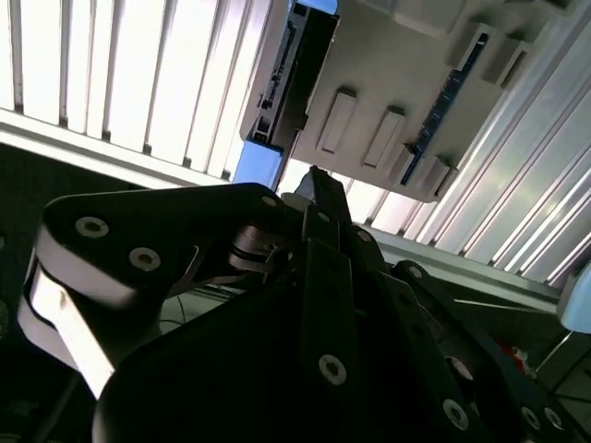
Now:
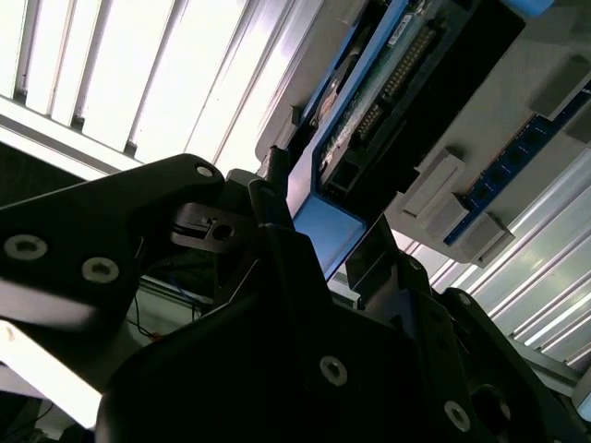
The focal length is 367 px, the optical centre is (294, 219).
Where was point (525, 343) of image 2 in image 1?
[505, 269]
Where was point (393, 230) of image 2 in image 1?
[363, 182]
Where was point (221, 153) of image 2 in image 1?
[215, 141]
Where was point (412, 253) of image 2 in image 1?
[383, 203]
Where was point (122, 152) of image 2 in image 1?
[142, 153]
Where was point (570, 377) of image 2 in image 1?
[552, 295]
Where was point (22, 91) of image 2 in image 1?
[65, 118]
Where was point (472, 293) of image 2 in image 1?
[444, 229]
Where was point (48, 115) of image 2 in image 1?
[85, 133]
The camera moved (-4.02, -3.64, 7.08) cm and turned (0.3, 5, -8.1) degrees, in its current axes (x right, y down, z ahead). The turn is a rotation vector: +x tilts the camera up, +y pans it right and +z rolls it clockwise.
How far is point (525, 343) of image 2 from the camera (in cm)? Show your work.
Match in image 1: (505, 269)
Lens distortion: small
With the camera's turn undone = (505, 269) rotated by (-0.3, -5, 8.1) degrees = (456, 295)
Shift in x = 456 - 525 = -69 px
Pixels from centre = 456 - 294 = 162 px
Depth = (focal length * move right - pixels from centre * move ahead) / shift = (367 * (-4.02) - 162 * 7.08) / (-69) = (-1475.34 - 1146.96) / (-69) = -2622.3 / (-69) = 38.0 cm
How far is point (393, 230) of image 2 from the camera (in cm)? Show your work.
Match in image 1: (363, 182)
Lens distortion: small
With the camera's turn undone = (363, 182) rotated by (-0.3, -5, 8.1) degrees = (335, 192)
Shift in x = 335 - 393 = -58 px
Pixels from centre = 335 - 294 = 41 px
Depth = (focal length * move right - pixels from centre * move ahead) / shift = (367 * (-4.02) - 41 * 7.08) / (-58) = (-1475.34 - 290.28) / (-58) = -1765.62 / (-58) = 30.4 cm
